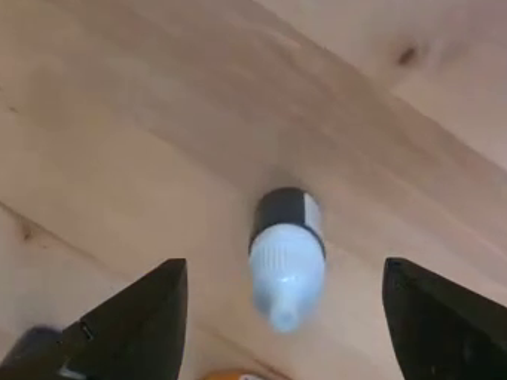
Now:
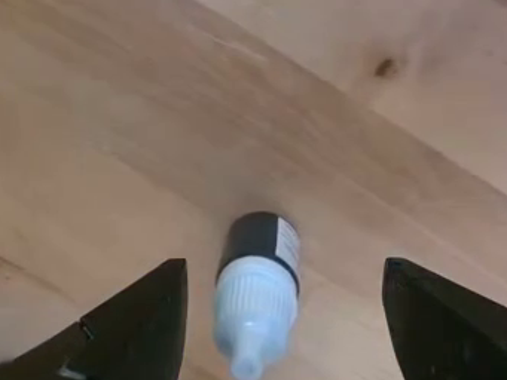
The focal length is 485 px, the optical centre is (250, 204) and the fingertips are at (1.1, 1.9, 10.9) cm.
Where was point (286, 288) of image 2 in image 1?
[316, 253]
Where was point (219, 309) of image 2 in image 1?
[255, 271]
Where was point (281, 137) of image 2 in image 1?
[310, 117]
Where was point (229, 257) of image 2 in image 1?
[262, 226]
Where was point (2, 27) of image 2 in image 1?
[57, 10]
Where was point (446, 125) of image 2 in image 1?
[462, 110]
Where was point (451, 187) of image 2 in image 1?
[464, 167]
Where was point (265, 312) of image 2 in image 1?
[299, 271]
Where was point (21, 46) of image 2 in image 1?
[73, 28]
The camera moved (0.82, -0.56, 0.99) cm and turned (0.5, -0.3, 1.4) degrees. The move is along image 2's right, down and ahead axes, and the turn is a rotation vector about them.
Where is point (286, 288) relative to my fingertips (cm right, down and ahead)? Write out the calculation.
In image 1: (316, 253)
Lens distortion: small
With the camera's turn undone = (316, 253) rotated by (-0.5, 0.3, -1.4) degrees = (320, 256)
Disparity in x = 320 - 286 = 34 px
Pixels from centre = 320 - 250 = 70 px
Depth = (focal length × move right - pixels from centre × move ahead) / disparity = (485 × 0.82 - 70 × 0.99) / 34 = (397.7 - 69.3) / 34 = 328.4 / 34 = 9.7 cm
Right of the camera = (x - centre x) × depth / focal length = (286 - 250) × 9.7 / 485 = 0.7 cm
Down from the camera = (y - centre y) × depth / focal length = (288 - 204) × 9.7 / 485 = 1.7 cm
From the fingertips = (right, down, depth) - fingertips = (0.7, 1.7, 9.7) - (1.1, 1.9, 10.9) = (-0.4, -0.2, -1.2) cm
If I closed now, would that point be between the fingertips? yes
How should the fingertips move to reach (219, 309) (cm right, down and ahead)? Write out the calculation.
In image 1: (255, 271)
Lens distortion: small
With the camera's turn undone = (255, 271) rotated by (-0.5, 0.3, -1.4) degrees = (259, 275)
Disparity in x = 259 - 219 = 40 px
Pixels from centre = 259 - 250 = 9 px
Depth = (focal length × move right - pixels from centre × move ahead) / disparity = (485 × 0.82 - 9 × 0.99) / 40 = (397.7 - 8.91) / 40 = 388.79 / 40 = 9.7 cm
Right of the camera = (x - centre x) × depth / focal length = (219 - 250) × 9.7 / 485 = -0.6 cm
Down from the camera = (y - centre y) × depth / focal length = (309 - 204) × 9.7 / 485 = 2.1 cm
From the fingertips = (right, down, depth) - fingertips = (-0.6, 2.1, 9.7) - (1.1, 1.9, 10.9) = (-1.7, 0.2, -1.2) cm
If I closed now, would that point be between the fingertips? yes
